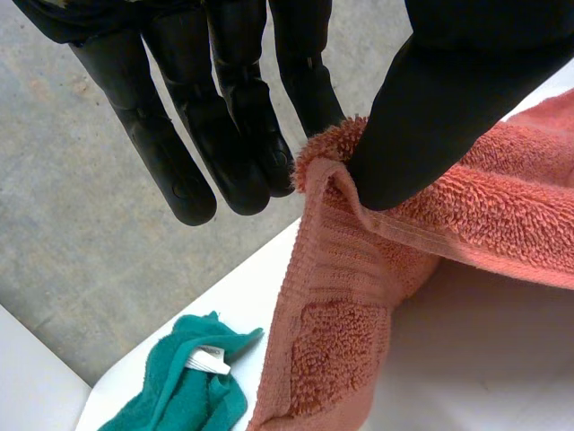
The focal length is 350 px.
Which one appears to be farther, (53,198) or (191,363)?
(53,198)

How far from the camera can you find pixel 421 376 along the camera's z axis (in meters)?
0.231

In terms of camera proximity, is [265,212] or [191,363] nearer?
[191,363]

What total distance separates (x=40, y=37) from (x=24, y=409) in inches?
21.62

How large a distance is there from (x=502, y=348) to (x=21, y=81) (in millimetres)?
712

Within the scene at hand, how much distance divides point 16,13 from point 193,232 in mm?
433

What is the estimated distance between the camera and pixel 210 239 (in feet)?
2.189

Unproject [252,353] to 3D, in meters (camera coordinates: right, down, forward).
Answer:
(-0.038, 0.145, 0.377)

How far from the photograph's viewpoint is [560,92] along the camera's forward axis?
46.8 centimetres

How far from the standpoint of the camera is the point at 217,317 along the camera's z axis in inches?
18.18

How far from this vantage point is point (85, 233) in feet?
1.977

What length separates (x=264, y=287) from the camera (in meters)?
0.517

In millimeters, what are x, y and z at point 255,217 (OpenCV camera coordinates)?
(-64, -2, 688)

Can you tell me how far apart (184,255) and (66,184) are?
229mm

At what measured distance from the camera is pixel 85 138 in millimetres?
586

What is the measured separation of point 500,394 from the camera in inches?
7.73

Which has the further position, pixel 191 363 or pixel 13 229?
pixel 13 229

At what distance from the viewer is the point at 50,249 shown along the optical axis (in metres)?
0.590

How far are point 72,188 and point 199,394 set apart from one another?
44.7 centimetres

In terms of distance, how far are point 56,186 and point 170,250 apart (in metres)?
0.213

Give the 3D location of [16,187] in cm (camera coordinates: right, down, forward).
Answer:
(-44.0, -5.1, 56.5)
